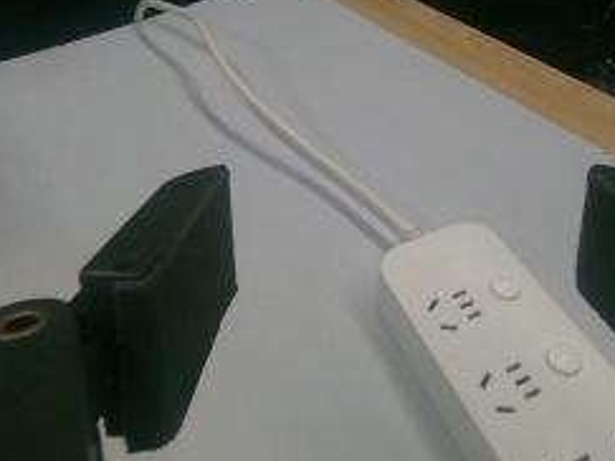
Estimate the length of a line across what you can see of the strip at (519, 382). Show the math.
Physical span ≈ 7.2 cm
Endpoints: (456, 439), (577, 332)
Apparent span = √((577 − 456)² + (439 − 332)²) = 162 px
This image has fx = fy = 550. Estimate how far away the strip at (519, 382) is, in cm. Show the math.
Distance = focal length × physical span / apparent span = 550 × 7.2 / 162 = 24.4 cm
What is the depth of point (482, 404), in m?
0.222
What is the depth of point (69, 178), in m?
0.362
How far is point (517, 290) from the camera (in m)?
0.263
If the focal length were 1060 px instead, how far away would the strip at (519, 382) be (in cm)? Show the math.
Distance = focal length × physical span / apparent span = 1060 × 7.2 / 162 = 47.1 cm
